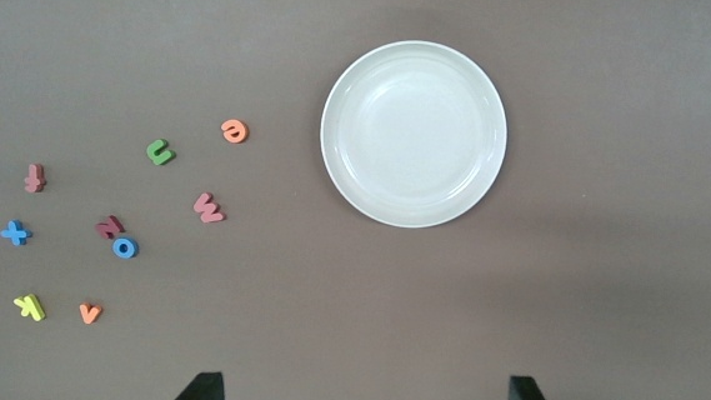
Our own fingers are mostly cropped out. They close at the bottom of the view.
**distance gripper fingertips→the plate at pixel (x=412, y=134)?
a: 253 mm
b: 399 mm**
b

